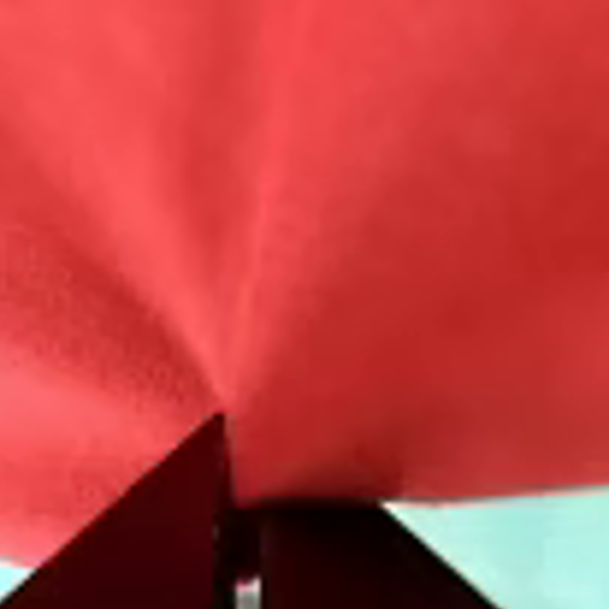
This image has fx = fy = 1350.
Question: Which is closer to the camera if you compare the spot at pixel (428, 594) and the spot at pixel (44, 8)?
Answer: The spot at pixel (428, 594) is closer to the camera.

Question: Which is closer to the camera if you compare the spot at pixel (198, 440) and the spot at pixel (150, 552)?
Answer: The spot at pixel (150, 552) is closer to the camera.

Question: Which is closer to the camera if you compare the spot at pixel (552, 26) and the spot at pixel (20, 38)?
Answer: The spot at pixel (552, 26) is closer to the camera.

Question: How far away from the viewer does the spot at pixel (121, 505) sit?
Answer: I'd say 13.7 cm.

